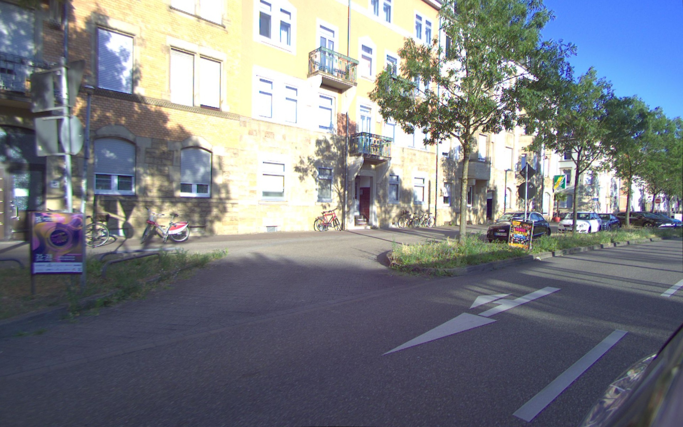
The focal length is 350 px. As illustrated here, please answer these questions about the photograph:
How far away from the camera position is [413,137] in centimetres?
2376

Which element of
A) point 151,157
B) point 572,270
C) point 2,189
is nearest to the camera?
point 572,270

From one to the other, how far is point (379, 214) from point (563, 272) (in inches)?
528

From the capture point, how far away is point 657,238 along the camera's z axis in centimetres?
1817

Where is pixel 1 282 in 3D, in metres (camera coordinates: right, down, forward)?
(-5.45, 1.14, 5.75)

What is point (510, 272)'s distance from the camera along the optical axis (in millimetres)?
8284

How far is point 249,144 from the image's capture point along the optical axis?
51.7 feet

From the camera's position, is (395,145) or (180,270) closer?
(180,270)

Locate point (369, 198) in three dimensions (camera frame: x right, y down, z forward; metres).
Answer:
(1.96, -0.64, 21.37)

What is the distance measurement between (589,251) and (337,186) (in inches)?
451

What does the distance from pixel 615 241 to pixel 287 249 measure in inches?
580

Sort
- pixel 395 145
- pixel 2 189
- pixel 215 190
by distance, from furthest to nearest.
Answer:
pixel 395 145
pixel 215 190
pixel 2 189

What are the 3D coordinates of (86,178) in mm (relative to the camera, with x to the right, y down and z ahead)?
(-7431, -880, 10472)

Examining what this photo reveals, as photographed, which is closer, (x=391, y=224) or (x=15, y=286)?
(x=15, y=286)

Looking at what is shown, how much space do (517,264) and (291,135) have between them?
11579 millimetres

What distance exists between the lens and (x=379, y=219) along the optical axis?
2151 cm

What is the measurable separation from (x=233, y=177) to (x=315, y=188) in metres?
4.50

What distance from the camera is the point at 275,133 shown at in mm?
16619

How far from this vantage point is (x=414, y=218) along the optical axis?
23.7m

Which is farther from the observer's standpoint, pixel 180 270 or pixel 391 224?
pixel 391 224

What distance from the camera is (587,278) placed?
25.1ft

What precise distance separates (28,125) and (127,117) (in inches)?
108

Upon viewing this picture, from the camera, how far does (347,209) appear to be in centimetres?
1972
